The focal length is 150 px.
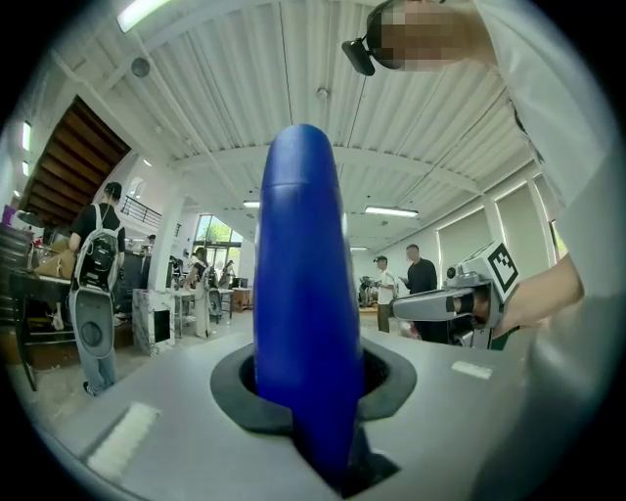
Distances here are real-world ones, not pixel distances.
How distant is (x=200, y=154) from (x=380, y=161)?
267.0 centimetres

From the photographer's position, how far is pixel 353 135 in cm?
154.2

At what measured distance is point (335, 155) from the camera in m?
1.736

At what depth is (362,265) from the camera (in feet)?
18.116

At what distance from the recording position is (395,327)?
3.318 metres

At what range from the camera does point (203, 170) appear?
6.791 ft

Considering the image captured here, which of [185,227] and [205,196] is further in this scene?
[185,227]

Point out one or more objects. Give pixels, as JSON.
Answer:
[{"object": "blue bottle", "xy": [303, 293]}]

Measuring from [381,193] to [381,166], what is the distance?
3.428ft

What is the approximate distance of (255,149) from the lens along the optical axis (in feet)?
5.587

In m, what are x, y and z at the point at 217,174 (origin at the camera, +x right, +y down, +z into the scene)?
(-1.736, -1.351, 2.218)

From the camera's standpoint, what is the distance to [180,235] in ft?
20.371

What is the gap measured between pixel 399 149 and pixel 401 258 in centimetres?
408.5

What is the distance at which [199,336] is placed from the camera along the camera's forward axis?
201.5cm

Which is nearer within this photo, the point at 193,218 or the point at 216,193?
the point at 216,193

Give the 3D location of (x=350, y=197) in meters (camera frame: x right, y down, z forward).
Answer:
(0.780, -1.113, 2.987)

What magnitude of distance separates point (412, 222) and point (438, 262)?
1340mm

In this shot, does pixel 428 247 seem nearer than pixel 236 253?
Yes
